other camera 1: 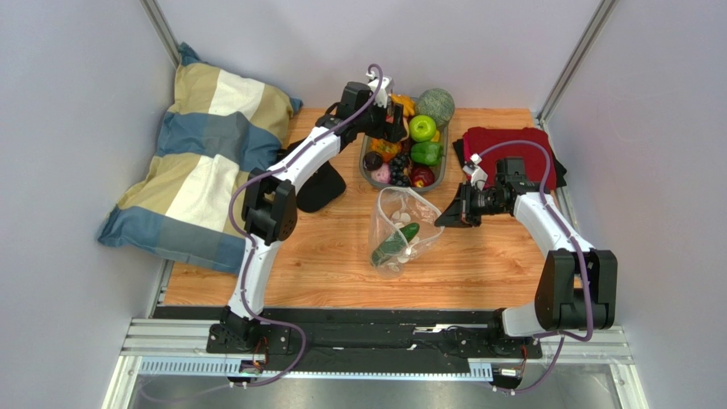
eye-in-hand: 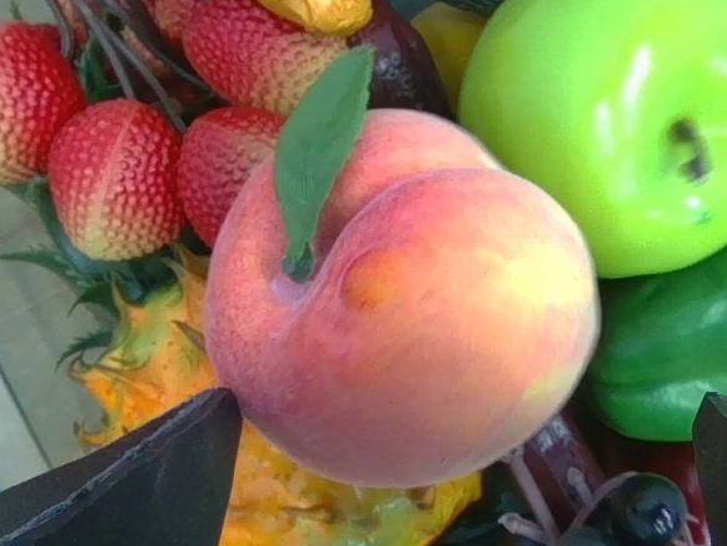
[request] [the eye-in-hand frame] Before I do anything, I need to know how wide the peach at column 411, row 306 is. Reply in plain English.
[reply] Somewhere near 69 millimetres.
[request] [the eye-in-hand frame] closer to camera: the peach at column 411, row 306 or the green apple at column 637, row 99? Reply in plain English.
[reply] The peach, by the look of it.
